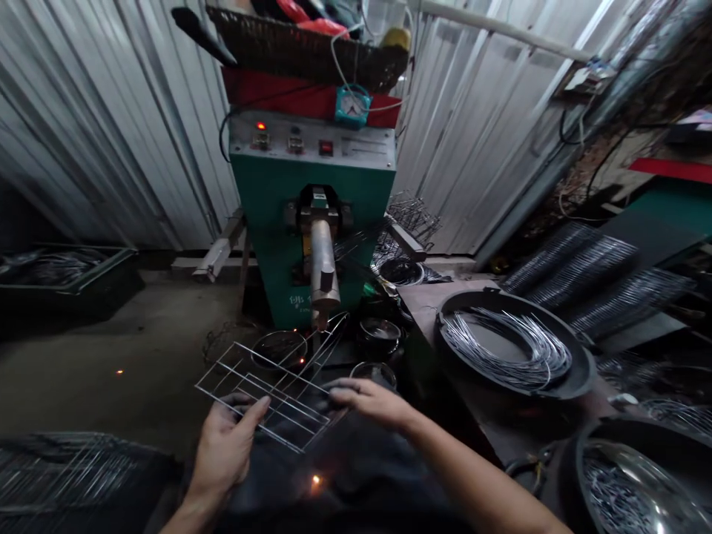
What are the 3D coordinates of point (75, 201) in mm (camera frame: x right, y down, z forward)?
(-1194, -366, 1080)

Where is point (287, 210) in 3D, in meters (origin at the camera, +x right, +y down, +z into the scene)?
(-0.154, -0.169, 0.550)

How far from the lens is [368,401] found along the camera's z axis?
286 mm

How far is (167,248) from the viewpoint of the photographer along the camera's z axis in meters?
1.42

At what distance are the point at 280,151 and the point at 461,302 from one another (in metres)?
0.73

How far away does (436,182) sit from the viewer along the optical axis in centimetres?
123.9

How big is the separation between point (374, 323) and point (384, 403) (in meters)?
0.81

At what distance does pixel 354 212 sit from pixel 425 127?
792mm

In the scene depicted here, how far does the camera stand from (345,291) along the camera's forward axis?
819 millimetres

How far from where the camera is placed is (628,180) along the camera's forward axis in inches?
66.31

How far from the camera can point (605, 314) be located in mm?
1206

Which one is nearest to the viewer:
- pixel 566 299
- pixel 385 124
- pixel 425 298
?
pixel 385 124

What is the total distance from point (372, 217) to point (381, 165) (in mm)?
162

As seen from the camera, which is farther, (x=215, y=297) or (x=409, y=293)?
(x=215, y=297)

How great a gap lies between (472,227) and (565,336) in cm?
114.6

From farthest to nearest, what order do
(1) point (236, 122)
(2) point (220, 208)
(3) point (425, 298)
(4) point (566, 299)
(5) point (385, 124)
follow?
(4) point (566, 299) → (2) point (220, 208) → (3) point (425, 298) → (5) point (385, 124) → (1) point (236, 122)

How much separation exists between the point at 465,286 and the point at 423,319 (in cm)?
33.4

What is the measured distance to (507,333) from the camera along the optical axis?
68.1 cm

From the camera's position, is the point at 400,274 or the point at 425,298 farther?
the point at 400,274

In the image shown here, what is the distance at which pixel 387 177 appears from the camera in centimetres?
56.2

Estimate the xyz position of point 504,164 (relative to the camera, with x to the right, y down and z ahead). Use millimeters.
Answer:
(807, -733, 1251)

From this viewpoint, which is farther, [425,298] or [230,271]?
[230,271]

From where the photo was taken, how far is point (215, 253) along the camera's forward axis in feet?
1.56
